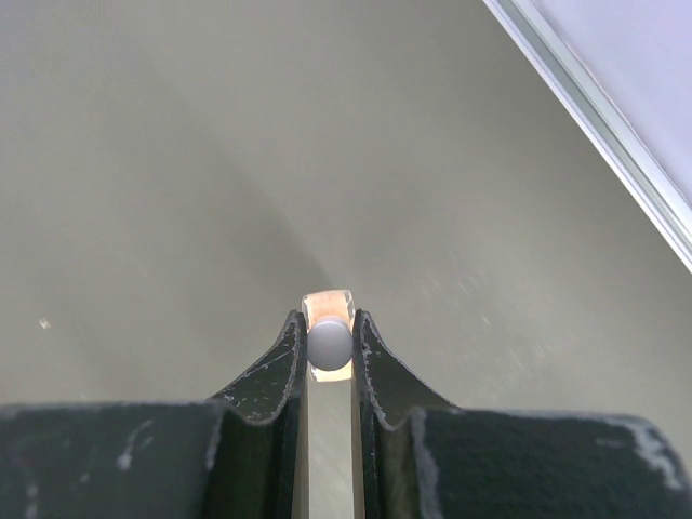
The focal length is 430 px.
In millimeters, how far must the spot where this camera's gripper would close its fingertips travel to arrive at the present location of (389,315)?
93

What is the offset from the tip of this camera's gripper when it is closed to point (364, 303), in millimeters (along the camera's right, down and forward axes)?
(14, 2, 90)

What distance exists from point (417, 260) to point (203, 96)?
0.155 metres

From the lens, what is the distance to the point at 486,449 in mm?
32

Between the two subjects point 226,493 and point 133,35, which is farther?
point 133,35

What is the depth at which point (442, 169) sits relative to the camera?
0.237m

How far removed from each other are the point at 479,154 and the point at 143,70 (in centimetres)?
20.0

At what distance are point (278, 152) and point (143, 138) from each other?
3.15 inches

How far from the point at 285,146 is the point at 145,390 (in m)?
0.162

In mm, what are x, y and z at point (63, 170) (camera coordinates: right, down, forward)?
(-166, -55, 246)

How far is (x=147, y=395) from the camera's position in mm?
242

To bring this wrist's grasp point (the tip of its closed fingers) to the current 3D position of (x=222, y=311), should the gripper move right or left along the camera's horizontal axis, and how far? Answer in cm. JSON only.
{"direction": "left", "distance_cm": 6.7}

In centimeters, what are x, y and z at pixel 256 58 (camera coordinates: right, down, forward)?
(-5.1, -11.7, 24.2)

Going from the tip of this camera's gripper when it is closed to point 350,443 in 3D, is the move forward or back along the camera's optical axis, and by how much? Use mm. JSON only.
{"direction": "back", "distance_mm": 104}

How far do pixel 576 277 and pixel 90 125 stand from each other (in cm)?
29.2

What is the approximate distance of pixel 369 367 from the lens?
0.094m

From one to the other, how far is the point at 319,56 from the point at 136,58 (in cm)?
10.7

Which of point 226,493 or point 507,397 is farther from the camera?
point 507,397

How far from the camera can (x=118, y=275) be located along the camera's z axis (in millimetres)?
244

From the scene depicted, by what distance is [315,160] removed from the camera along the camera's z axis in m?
0.240

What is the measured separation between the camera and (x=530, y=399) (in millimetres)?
234

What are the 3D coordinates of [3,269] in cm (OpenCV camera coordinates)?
(-20.2, 0.4, 24.7)

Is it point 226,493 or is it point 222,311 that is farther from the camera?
point 222,311

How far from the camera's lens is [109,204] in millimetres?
245

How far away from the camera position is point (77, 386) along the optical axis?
9.62 inches
